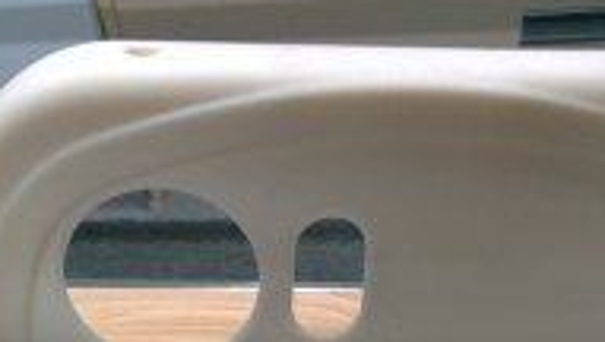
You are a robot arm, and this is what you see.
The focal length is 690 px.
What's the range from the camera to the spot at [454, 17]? Roughly 131.5 centimetres
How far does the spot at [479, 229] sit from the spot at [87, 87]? Roughly 3.9 centimetres
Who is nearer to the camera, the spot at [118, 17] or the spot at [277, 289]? The spot at [277, 289]
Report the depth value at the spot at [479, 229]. Roughly 6.6 centimetres
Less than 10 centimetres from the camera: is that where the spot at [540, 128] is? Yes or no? Yes
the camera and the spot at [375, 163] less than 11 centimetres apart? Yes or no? Yes
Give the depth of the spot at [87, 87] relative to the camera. Roughly 6.1 centimetres
